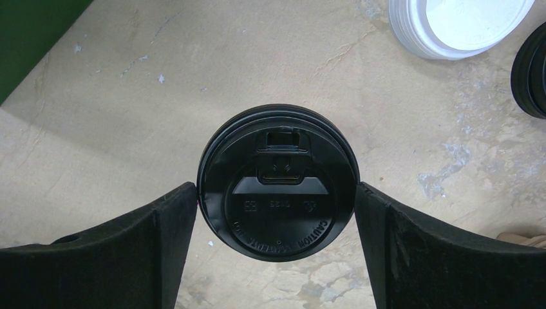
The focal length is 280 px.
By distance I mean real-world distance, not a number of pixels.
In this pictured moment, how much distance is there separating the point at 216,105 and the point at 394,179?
0.597 feet

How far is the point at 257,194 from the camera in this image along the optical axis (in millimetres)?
143

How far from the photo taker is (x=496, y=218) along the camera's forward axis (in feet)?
0.933

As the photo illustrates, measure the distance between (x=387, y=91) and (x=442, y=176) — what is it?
4.02 inches

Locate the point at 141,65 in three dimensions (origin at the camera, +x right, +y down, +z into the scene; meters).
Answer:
(-0.117, -0.079, 0.236)

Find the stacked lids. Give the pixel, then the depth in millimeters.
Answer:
[451, 26], 193 millimeters

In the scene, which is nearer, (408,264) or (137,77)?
(408,264)

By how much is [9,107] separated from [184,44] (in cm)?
16.7

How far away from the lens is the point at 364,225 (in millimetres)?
131

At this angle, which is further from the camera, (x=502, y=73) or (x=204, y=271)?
(x=204, y=271)

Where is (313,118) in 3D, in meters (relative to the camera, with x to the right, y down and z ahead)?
(0.018, -0.021, 0.146)

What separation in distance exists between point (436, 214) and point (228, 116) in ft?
0.747

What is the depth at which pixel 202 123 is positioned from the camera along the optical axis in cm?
25.1

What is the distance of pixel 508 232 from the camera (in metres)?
0.288

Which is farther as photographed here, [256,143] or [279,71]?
[279,71]

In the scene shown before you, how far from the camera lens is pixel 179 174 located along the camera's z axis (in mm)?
265

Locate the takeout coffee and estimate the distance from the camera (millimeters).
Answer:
(277,183), 142 millimeters

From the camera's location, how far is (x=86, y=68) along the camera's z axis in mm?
236

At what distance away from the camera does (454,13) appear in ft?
0.623
